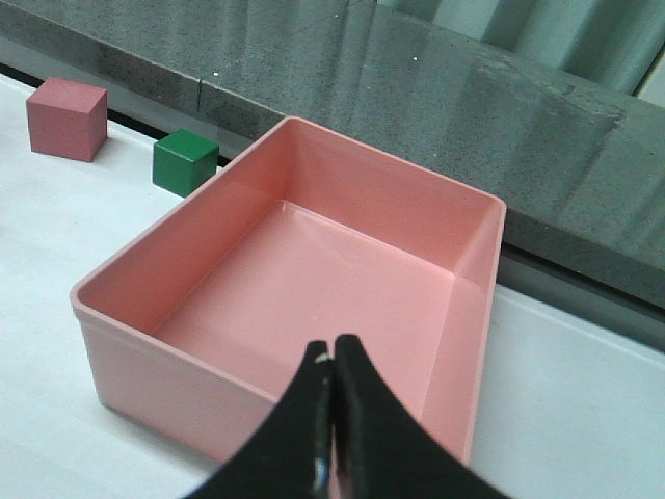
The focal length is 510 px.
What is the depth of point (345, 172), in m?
0.518
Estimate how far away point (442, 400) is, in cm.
36.6
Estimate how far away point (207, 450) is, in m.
0.322
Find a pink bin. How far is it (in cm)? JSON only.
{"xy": [322, 238], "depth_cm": 53.5}
